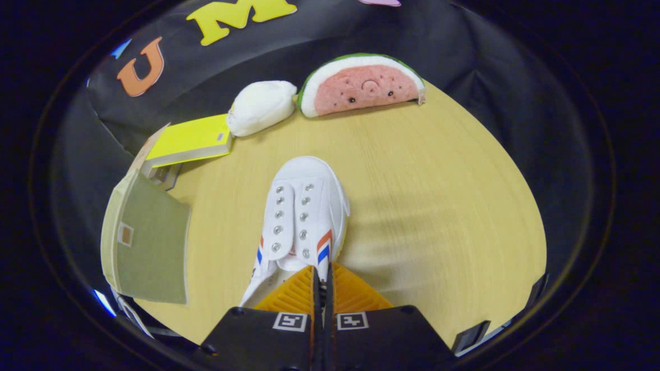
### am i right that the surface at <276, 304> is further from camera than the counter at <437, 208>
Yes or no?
No

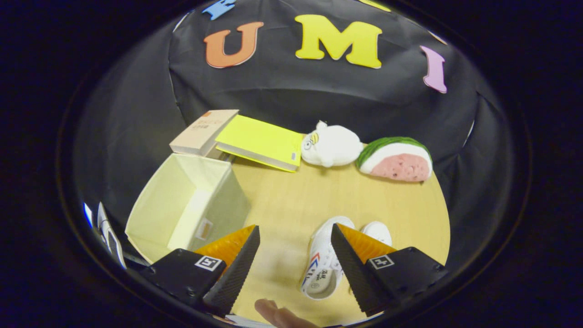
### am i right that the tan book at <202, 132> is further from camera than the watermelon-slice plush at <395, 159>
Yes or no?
Yes

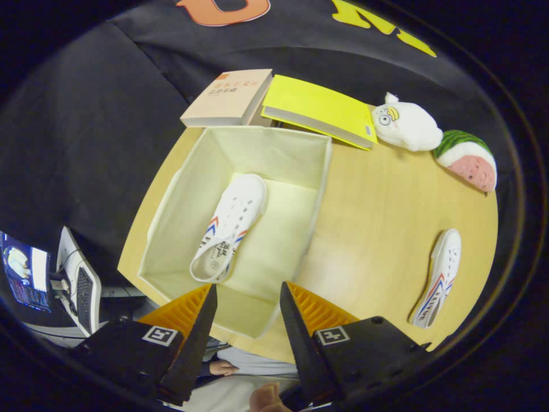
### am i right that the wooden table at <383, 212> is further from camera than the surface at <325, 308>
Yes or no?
Yes

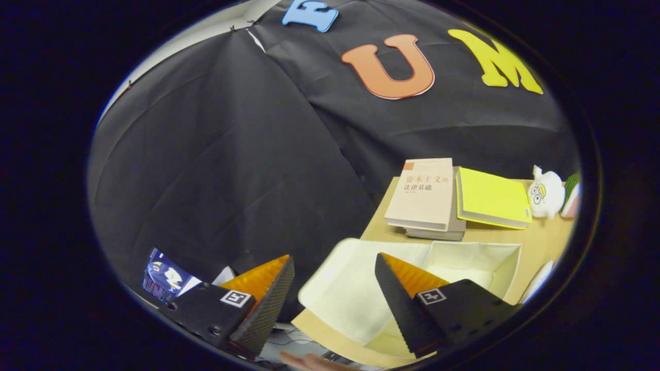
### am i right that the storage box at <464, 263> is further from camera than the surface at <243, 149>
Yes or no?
No

